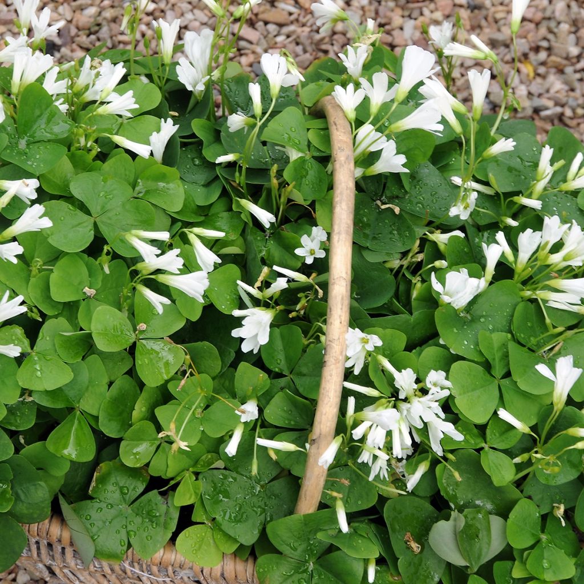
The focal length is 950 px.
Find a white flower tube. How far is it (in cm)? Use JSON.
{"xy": [414, 69], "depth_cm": 64.4}
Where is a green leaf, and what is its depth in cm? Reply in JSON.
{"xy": [478, 319], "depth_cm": 67.0}
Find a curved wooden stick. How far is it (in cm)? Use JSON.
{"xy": [336, 303], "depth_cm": 60.0}
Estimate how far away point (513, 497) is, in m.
0.651
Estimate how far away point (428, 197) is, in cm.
70.8
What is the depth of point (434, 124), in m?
0.650
